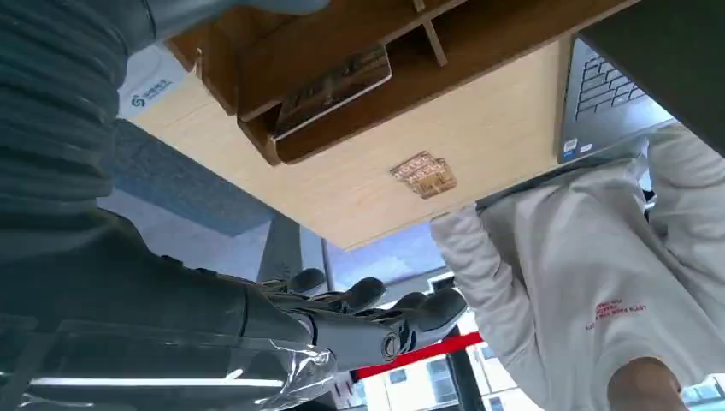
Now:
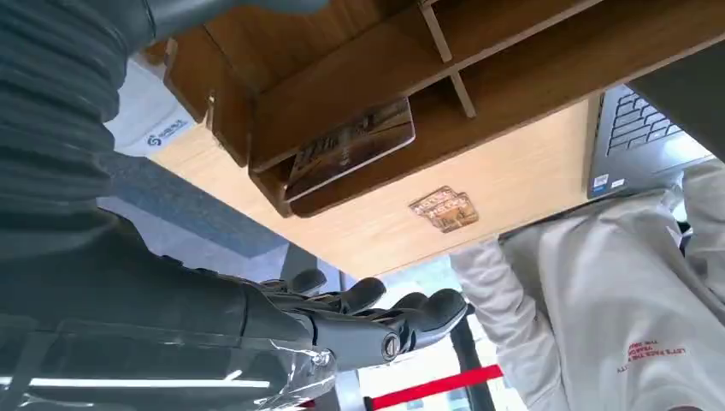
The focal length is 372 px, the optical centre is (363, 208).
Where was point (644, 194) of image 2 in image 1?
[612, 163]
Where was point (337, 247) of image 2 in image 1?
[320, 214]
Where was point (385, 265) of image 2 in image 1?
[367, 232]
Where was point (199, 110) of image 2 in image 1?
[189, 59]
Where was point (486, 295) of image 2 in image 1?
[466, 262]
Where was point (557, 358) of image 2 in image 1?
[531, 320]
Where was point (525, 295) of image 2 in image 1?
[502, 262]
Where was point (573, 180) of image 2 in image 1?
[544, 144]
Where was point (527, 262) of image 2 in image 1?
[504, 231]
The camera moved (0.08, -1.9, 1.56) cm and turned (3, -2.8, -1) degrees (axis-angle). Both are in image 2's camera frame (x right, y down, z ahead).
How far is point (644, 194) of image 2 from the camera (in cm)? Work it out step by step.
In image 1: (612, 163)
Lens distortion: small
With the camera's turn undone = (612, 163) rotated by (-3, 2.8, 1) degrees = (639, 186)
Parallax in y = 186 - 194 = -8 px, too small to triangulate
Estimated depth: about 81.4 cm
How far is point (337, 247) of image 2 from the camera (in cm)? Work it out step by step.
In image 1: (320, 214)
Lens distortion: small
With the camera's turn undone = (320, 214) rotated by (-3, 2.8, 1) degrees = (338, 233)
Parallax in y = 233 - 247 = -14 px
Pixels from centre = 233 - 208 = 25 px
Depth = (focal length * move down - pixels from centre * move ahead) / parallax = (372 * (-1.9) - 25 * 1.56) / (-14) = (-706.8 - 39) / (-14) = -745.8 / (-14) = 53.3 cm
